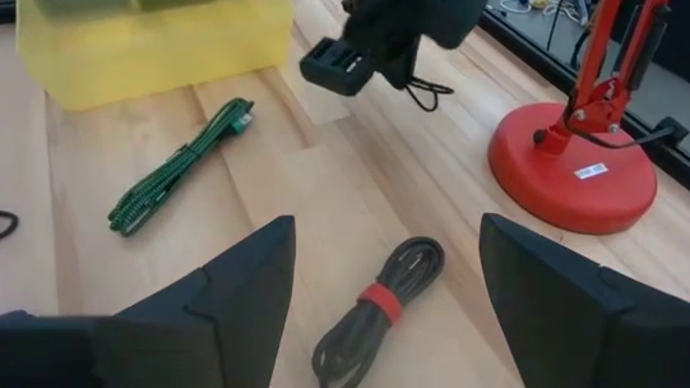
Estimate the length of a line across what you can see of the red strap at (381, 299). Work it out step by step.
Real size ~ 2.9 cm
Edge pixels: (367, 288), (401, 315)
Apparent size = sqrt((401 - 367)**2 + (315 - 288)**2) = 43 px
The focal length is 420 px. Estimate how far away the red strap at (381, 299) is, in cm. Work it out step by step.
Distance from the camera = focal length * real size / apparent size = 420 * 2.9 / 43 = 28.3 cm
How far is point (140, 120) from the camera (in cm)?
39.8
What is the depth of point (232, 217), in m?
0.333
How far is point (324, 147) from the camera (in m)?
0.395
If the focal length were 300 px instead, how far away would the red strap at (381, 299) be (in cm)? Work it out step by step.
Distance from the camera = focal length * real size / apparent size = 300 * 2.9 / 43 = 20.2 cm
